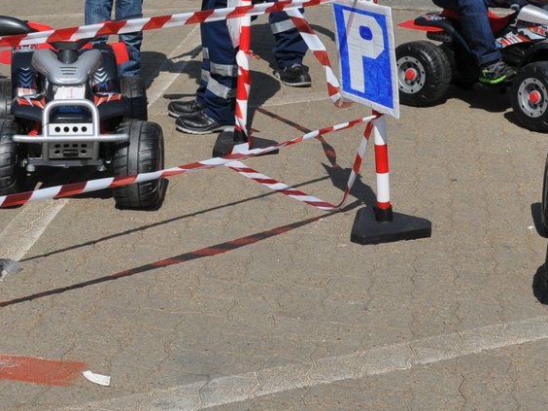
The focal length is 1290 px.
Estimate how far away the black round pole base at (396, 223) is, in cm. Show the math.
Opposite edges: (353, 221), (430, 235)
Physical span: about 33.8 cm
Apparent span = sqrt((430 - 353)^2 + (235 - 221)^2) = 78 px
Depth = focal length * physical span / apparent span = 1290 * 33.8 / 78 = 559.0 cm
